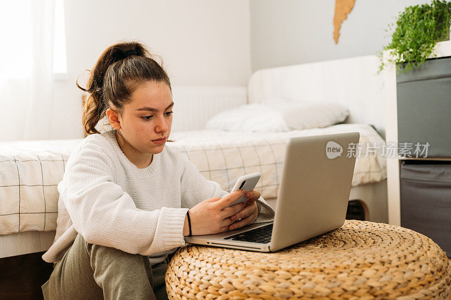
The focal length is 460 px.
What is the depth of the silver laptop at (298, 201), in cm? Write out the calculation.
Edges: (228, 248), (356, 132)
True size ≈ 31.0 cm
Size in pixels = √((356 - 228)² + (248 - 132)²) = 173 px
Depth = focal length × true size / size in pixels = 460 × 31.0 / 173 = 82.4 cm
